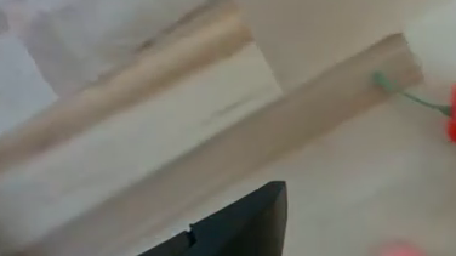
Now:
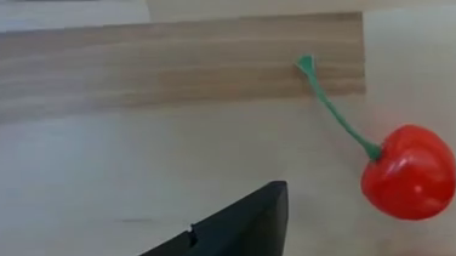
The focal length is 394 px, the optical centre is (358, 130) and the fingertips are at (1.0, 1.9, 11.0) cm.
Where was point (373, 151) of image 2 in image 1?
[447, 110]
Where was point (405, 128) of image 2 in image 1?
out of view
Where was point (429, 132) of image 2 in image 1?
out of view
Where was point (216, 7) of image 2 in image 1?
[316, 68]
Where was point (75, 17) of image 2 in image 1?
[244, 111]
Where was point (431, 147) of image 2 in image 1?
out of view
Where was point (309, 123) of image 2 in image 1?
[397, 114]
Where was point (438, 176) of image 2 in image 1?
out of view
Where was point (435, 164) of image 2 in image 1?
out of view
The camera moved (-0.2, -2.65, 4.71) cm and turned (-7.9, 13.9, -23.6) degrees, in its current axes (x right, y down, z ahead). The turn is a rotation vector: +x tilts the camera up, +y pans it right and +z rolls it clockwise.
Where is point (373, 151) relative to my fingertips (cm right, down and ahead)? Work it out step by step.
Same point in image 1: (447, 110)
Lens distortion: small
Corrected for the turn = (447, 110) rotated by (7.9, -13.9, 23.6) degrees = (364, 75)
Parallax in y = 75 - 151 = -76 px
Pixels from centre = 75 - 130 = -55 px
Depth = (focal length * move down - pixels from centre * move ahead) / parallax = (394 * (-2.65) - (-55) * 4.71) / (-76) = (-1044.1 - (-259.05)) / (-76) = -785.05 / (-76) = 10.3 cm
Right of the camera = (x - centre x) * depth / focal length = (373 - 358) * 10.3 / 394 = 0.4 cm
Down from the camera = (y - centre y) * depth / focal length = (151 - 130) * 10.3 / 394 = 0.5 cm
Offset = (right, down, depth) - fingertips = (0.4, 0.5, 10.3) - (1.0, 1.9, 11.0) = (-0.6, -1.4, -0.7) cm
Between the fingers? maybe
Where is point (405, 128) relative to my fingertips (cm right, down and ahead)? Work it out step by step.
Same point in image 1: out of view, so can't triangulate
Estimated depth ≈ 10.5 cm
Right of the camera = (x - centre x) * depth / focal length = (405 - 358) * 10.5 / 394 = 1.3 cm
Down from the camera = (y - centre y) * depth / focal length = (128 - 130) * 10.5 / 394 = -0.1 cm
Offset = (right, down, depth) - fingertips = (1.3, -0.1, 10.5) - (1.0, 1.9, 11.0) = (0.3, -2.0, -0.5) cm
Between the fingers? no
